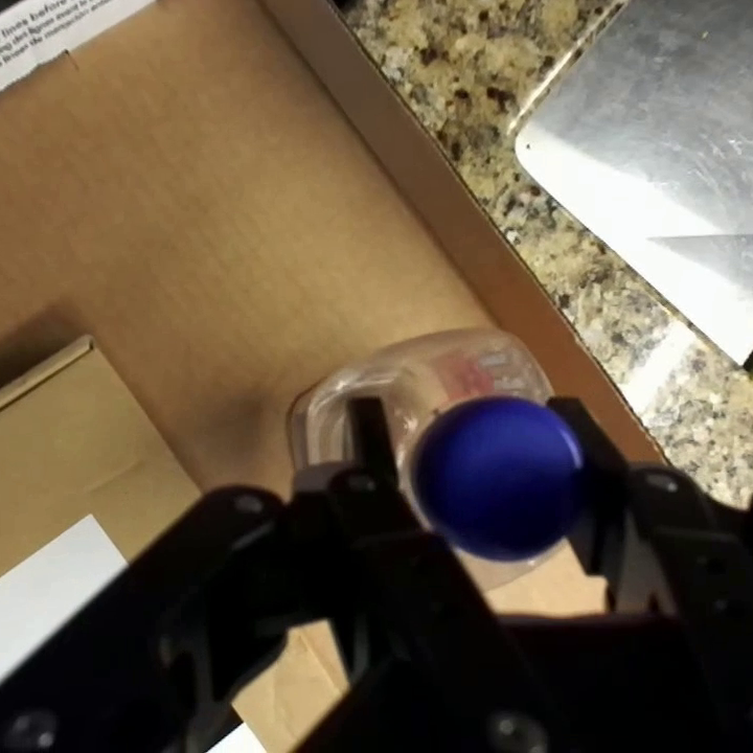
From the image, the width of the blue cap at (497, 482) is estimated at 3.2 centimetres.
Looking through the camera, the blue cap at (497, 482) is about 14.5 centimetres away.
